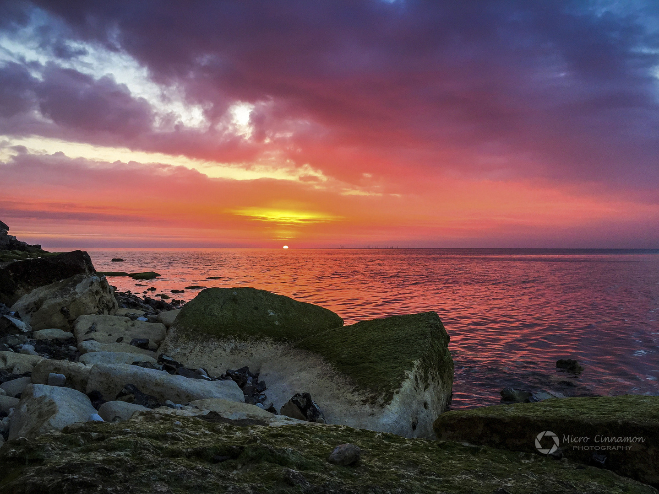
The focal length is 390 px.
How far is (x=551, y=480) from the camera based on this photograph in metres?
3.32

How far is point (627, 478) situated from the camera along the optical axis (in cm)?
359

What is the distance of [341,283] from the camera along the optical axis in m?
35.6

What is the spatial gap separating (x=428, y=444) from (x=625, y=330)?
16.5 metres

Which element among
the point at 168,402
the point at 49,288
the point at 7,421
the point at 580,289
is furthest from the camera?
the point at 580,289

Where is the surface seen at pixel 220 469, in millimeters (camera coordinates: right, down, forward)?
(-788, 1610, 2812)

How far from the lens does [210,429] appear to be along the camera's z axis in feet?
12.2

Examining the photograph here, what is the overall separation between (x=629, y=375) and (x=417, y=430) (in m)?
8.79

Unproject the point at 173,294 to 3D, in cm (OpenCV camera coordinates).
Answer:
(-1148, 349, 2862)

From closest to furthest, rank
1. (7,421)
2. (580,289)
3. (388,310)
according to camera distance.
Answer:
1. (7,421)
2. (388,310)
3. (580,289)

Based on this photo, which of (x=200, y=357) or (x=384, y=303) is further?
(x=384, y=303)

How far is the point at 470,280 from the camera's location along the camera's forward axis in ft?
129

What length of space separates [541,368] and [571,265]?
72499 millimetres

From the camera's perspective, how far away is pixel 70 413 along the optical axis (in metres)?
4.11

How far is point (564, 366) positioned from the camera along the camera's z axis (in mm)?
11422

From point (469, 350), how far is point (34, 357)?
1189 cm

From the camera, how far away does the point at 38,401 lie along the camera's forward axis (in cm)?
434

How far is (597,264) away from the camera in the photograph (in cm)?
7669

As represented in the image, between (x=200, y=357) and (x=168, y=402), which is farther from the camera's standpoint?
(x=200, y=357)

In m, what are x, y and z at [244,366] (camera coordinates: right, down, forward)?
(-1.96, 2.75, 8.94)

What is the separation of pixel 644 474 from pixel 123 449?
15.3ft

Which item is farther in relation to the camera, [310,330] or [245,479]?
[310,330]

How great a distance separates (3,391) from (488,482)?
643 centimetres
